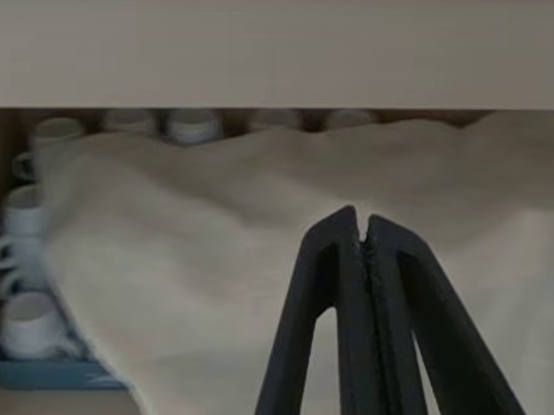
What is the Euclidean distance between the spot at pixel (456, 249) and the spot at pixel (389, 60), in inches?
10.9 in
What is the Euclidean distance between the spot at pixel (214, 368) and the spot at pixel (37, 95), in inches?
14.3 in
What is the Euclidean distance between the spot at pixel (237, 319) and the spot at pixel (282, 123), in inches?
9.6 in
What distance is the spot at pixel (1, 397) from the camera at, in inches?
36.3 in
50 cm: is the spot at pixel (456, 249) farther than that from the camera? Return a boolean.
True
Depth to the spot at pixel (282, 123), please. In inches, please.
38.9 in
